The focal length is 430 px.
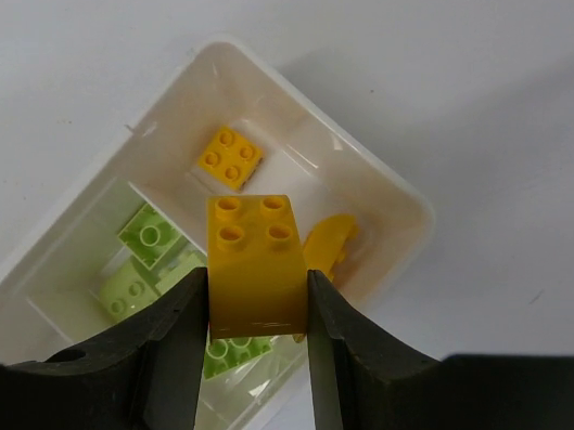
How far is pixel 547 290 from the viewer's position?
276mm

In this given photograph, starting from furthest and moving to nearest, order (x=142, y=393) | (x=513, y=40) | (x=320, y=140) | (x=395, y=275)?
(x=513, y=40), (x=320, y=140), (x=395, y=275), (x=142, y=393)

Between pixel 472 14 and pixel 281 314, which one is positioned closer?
pixel 281 314

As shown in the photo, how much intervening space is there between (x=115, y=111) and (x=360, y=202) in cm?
18.3

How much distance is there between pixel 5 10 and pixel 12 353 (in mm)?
247

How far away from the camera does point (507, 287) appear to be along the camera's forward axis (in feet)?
0.91

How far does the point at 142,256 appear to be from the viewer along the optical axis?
0.26 meters

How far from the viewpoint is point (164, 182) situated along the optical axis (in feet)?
0.87

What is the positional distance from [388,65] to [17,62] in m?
0.27

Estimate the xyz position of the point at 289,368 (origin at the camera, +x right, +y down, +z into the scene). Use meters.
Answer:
(0.001, 0.075, 0.204)

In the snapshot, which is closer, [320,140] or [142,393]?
[142,393]

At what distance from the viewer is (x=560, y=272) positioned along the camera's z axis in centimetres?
27.6

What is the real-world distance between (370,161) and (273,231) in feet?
0.24

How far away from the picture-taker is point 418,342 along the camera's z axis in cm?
27.8

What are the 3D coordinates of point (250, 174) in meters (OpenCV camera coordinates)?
(-0.024, -0.026, 0.276)

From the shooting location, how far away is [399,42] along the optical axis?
11.51 inches

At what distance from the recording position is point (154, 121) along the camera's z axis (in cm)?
21.3

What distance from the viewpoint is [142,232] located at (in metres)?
0.26

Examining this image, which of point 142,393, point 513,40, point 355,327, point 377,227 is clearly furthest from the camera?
point 513,40

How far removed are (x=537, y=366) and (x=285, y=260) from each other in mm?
104

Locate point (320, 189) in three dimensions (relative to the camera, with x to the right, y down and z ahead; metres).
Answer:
(0.022, -0.017, 0.284)

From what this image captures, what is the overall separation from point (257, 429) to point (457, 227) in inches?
7.05

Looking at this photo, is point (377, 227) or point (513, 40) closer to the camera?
point (377, 227)
